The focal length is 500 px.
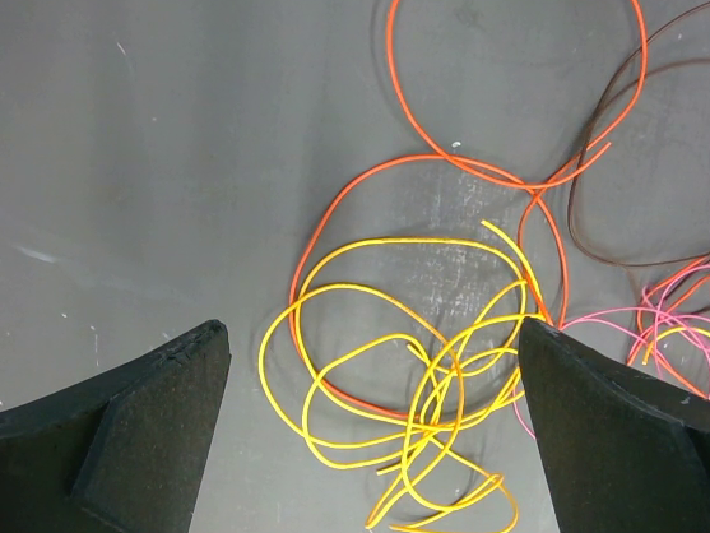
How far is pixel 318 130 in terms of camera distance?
216 mm

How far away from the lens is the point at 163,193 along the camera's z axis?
211 mm

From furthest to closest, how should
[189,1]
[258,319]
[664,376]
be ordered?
[664,376] → [258,319] → [189,1]

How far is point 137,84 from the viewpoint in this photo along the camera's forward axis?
200 millimetres

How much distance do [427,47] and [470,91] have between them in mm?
27

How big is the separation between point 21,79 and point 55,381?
0.12 metres

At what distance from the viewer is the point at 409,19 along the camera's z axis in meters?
0.21

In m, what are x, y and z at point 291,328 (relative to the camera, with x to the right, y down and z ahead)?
(-0.029, 0.029, 0.231)

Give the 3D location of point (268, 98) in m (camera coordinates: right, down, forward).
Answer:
(-0.036, -0.070, 0.210)

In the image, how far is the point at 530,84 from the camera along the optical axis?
0.747 ft

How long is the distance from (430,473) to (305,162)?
17.5cm

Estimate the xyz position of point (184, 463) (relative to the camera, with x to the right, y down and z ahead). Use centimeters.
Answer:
(-3.9, 4.5, 11.5)

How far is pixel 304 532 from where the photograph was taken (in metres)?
0.26

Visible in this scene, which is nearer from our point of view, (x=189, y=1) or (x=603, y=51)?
(x=189, y=1)

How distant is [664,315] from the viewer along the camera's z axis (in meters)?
0.27

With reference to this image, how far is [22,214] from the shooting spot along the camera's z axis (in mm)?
203

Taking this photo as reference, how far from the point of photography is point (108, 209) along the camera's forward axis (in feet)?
0.68

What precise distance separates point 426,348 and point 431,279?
3.5cm

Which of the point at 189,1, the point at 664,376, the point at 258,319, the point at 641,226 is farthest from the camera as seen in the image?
the point at 664,376

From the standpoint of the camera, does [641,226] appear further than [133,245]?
Yes

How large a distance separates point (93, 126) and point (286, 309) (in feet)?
0.36

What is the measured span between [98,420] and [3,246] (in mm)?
163

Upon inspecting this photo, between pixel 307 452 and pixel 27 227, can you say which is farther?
pixel 307 452
